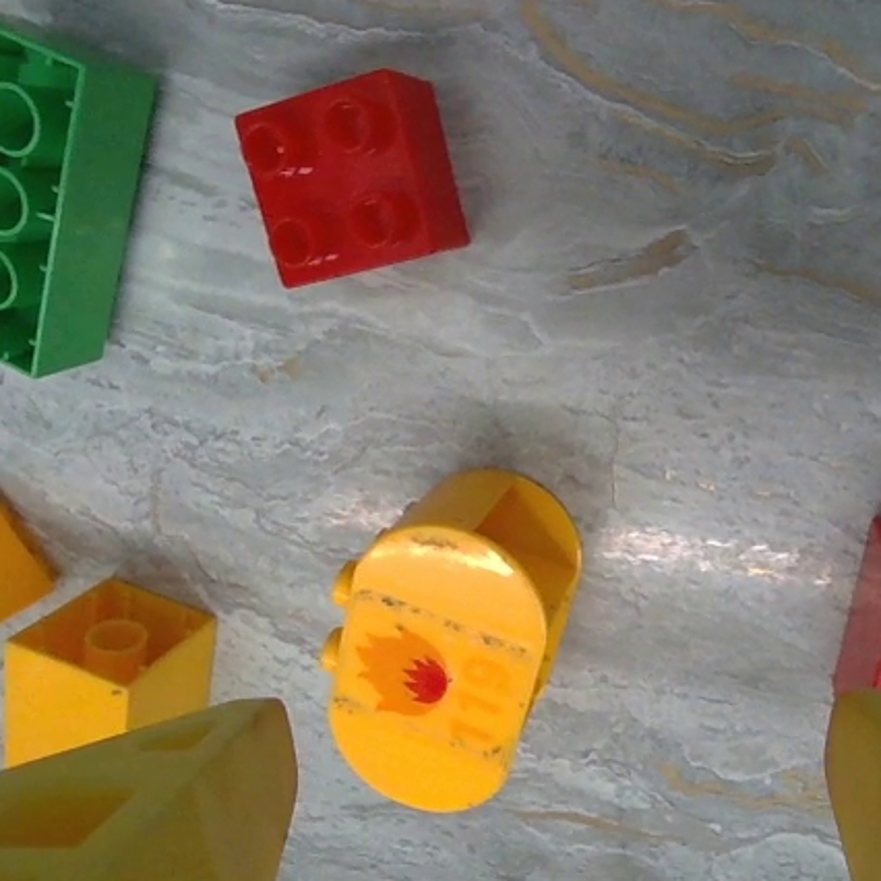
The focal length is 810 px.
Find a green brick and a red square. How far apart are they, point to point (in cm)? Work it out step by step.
Green brick: pixel (38, 118), depth ≈ 14.8 cm
Red square: pixel (350, 170), depth ≈ 14.1 cm
Difference across the image ≈ 6.1 cm
Depth difference = 14.8 - 14.1 = 0.7 cm
Straight-line distance = √(difference across the image² + depth difference²) = √(6.1² + 0.7²) = 6.1 cm
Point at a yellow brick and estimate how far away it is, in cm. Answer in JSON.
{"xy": [120, 660], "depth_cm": 17.9}
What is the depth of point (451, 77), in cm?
15.0
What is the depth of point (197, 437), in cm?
18.7
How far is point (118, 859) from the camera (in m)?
0.060
